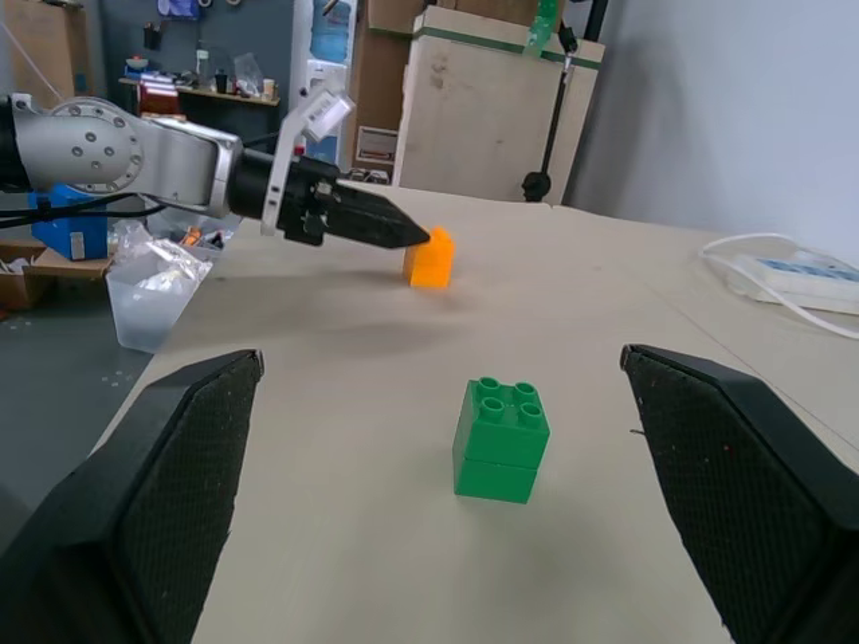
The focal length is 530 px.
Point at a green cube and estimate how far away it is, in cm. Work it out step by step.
Pixel: (498, 442)
Opposite edges: (492, 499), (509, 386)
Span in the image = √((509 − 492)² + (499 − 386)²) = 114 px
Physical span ≈ 4.8 cm
Distance from the camera = focal length × physical span ÷ span in the image = 530 × 4.8 ÷ 114 = 22.3 cm
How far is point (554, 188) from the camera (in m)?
1.24
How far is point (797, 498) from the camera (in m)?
0.06
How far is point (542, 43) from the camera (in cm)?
109.5
